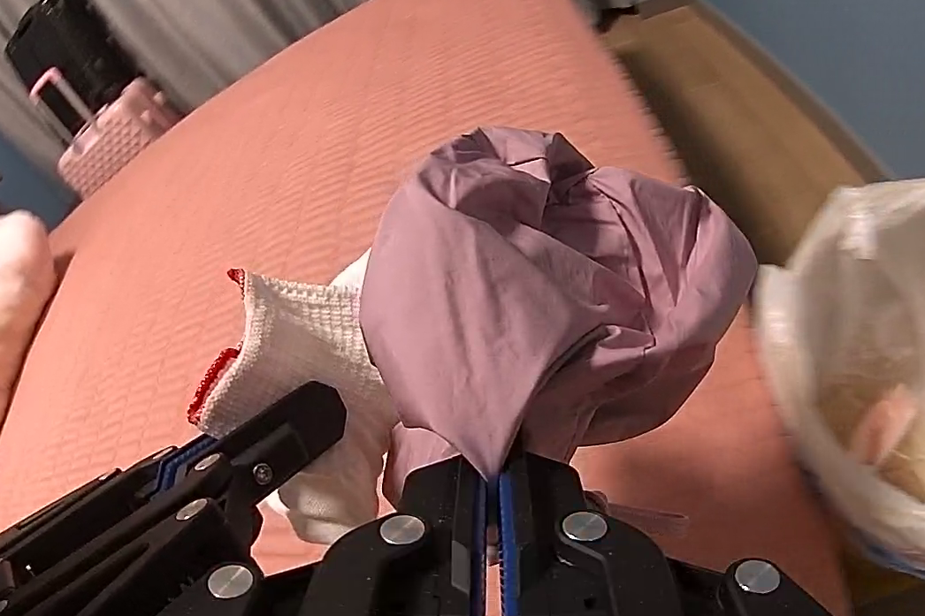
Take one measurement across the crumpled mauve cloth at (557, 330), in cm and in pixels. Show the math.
Real size ≈ 8.8 cm
Edges: (500, 127), (590, 446)
Size in pixels = √((590 − 500)² + (446 − 127)²) = 331 px
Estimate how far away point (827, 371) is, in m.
0.39
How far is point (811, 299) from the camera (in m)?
0.30
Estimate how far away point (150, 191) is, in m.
1.03
